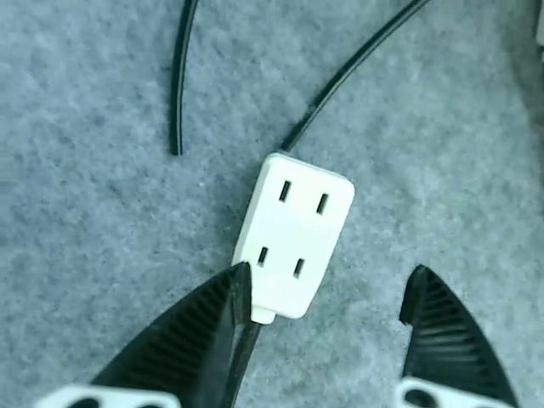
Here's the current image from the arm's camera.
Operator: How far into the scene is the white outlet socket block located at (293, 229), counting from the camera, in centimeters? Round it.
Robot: 12 cm
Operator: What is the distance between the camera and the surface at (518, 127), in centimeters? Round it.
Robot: 14 cm
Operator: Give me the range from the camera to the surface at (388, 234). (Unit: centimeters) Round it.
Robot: 14 cm
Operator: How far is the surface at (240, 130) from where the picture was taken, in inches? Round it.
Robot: 5 in
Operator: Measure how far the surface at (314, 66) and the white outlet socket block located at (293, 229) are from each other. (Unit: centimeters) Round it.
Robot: 6 cm
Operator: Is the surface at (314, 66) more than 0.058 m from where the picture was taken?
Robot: yes
